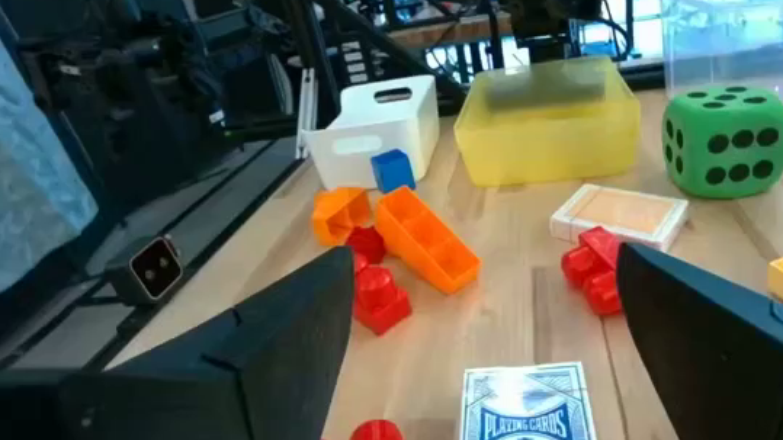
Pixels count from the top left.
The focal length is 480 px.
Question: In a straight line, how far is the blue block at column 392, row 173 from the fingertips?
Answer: 36.7 cm, roughly.

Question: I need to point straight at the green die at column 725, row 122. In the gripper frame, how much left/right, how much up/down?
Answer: In the gripper's own frame, pointing the fingers straight at the green die at column 725, row 122 calls for a shift of 20.7 cm to the right and 2.6 cm down.

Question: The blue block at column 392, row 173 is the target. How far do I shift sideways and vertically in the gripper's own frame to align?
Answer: Move 6.9 cm to the left and 9.3 cm down.

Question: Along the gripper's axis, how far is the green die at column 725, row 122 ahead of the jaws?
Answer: Estimated 27.5 cm.

